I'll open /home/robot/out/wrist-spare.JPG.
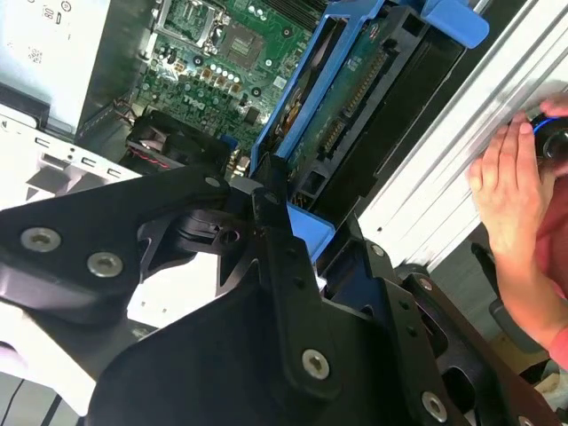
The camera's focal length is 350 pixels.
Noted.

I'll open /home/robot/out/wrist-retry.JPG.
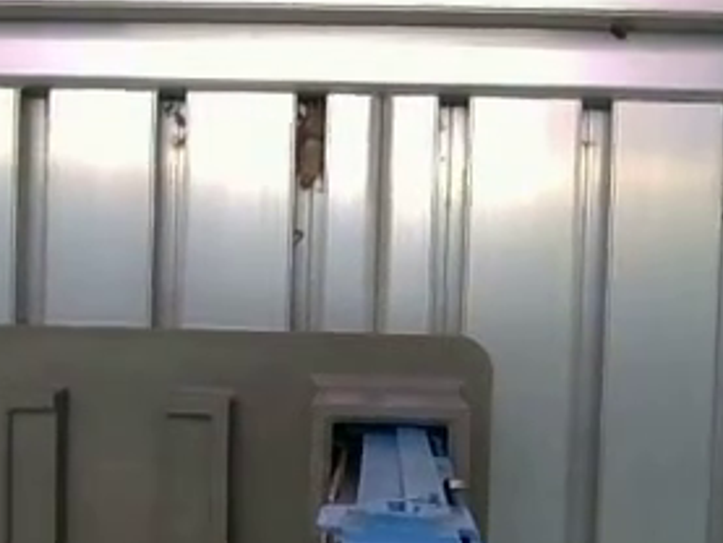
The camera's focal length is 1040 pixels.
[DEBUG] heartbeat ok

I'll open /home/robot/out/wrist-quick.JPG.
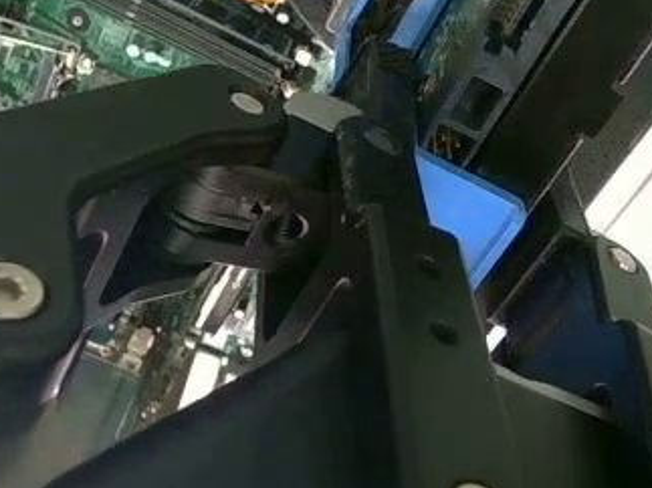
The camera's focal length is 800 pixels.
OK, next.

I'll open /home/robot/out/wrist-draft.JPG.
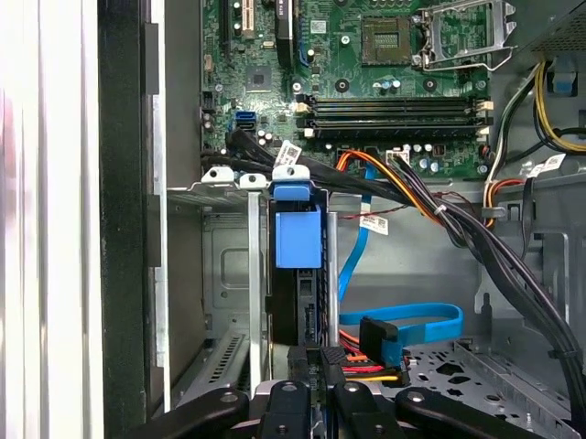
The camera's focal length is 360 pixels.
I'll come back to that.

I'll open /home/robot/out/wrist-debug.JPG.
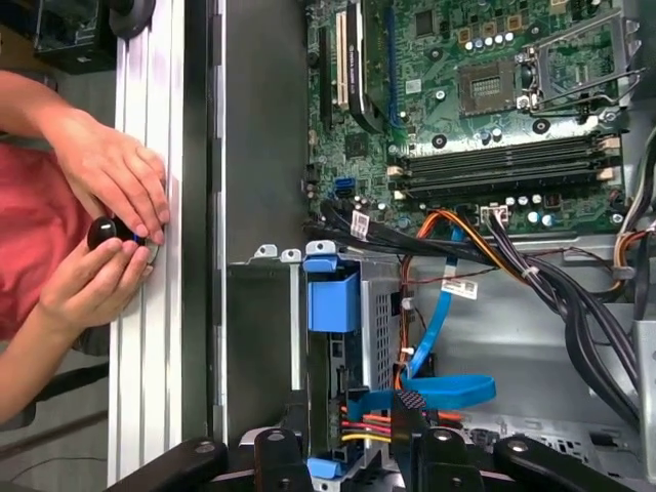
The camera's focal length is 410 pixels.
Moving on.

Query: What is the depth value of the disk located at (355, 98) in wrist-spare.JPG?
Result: 11.9 centimetres
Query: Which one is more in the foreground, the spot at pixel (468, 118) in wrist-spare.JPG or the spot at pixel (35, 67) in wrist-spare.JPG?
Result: the spot at pixel (35, 67) in wrist-spare.JPG
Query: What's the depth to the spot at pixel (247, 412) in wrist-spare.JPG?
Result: 6.1 centimetres
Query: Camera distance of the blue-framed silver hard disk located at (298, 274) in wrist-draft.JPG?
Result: 17.5 centimetres
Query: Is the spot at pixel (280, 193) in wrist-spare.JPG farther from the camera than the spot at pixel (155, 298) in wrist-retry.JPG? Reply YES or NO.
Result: NO
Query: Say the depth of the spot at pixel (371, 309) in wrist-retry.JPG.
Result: 29.3 centimetres
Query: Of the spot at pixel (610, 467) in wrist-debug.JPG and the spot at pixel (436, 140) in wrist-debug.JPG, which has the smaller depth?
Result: the spot at pixel (610, 467) in wrist-debug.JPG
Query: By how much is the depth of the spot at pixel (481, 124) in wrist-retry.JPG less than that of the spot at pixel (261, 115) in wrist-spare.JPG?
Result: 15.2 centimetres
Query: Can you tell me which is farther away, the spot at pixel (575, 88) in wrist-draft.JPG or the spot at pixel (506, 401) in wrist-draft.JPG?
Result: the spot at pixel (575, 88) in wrist-draft.JPG
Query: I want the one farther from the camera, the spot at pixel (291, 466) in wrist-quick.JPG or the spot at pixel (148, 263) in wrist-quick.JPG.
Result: the spot at pixel (148, 263) in wrist-quick.JPG
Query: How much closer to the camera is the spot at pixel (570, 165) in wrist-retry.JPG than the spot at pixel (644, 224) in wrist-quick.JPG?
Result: 16.6 centimetres
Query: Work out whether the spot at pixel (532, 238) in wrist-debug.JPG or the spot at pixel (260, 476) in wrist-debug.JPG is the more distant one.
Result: the spot at pixel (532, 238) in wrist-debug.JPG
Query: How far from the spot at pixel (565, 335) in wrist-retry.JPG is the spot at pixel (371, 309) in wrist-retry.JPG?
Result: 5.5 centimetres
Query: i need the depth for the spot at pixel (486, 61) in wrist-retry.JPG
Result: 29.3 centimetres
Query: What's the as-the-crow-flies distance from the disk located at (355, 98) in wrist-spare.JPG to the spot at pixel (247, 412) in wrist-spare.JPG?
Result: 9.8 centimetres
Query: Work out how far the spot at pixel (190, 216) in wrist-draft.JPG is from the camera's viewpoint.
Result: 28.6 centimetres
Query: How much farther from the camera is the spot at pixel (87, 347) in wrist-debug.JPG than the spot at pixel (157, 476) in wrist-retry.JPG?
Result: 51.2 centimetres
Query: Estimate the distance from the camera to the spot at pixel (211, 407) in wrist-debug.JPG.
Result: 22.7 centimetres
